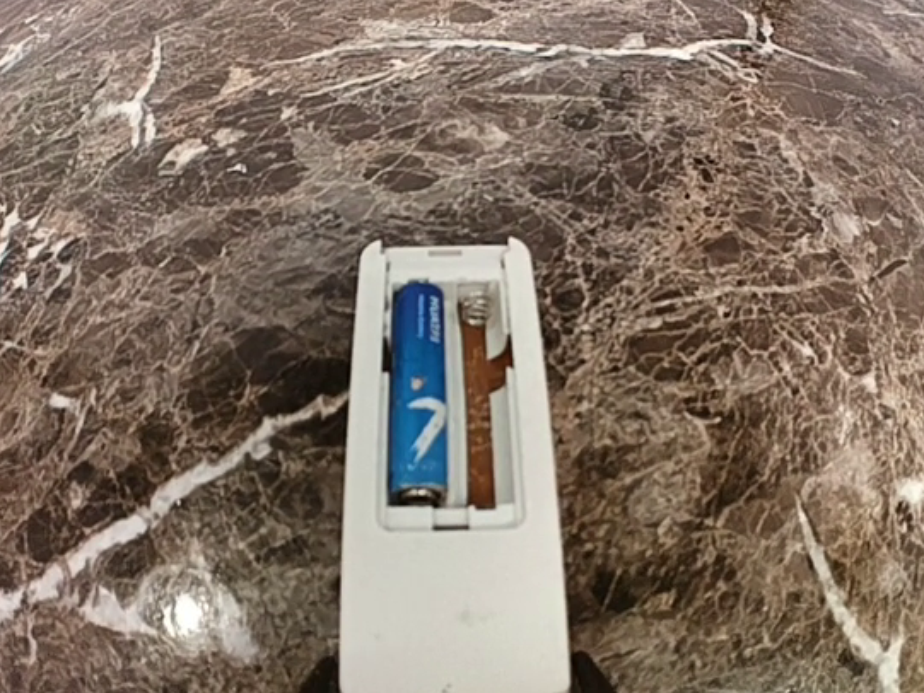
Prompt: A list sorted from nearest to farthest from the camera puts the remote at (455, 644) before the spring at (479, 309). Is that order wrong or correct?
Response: correct

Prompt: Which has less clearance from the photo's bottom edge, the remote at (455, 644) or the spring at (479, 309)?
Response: the remote

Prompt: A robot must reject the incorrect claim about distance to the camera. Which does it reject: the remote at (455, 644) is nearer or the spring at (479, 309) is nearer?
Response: the spring is nearer

